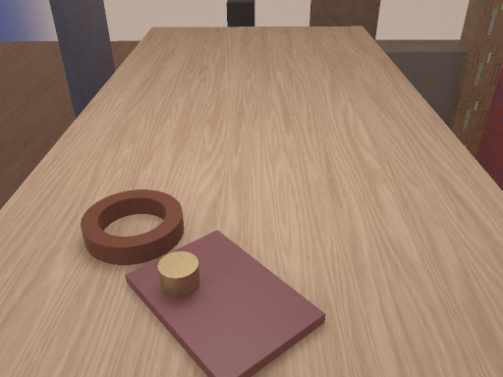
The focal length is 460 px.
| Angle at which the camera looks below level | 32 deg |
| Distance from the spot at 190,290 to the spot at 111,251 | 10.5 centimetres |
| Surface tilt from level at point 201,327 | 0 deg |
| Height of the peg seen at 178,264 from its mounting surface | 2.5 centimetres |
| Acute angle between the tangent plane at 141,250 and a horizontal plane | 89 deg |
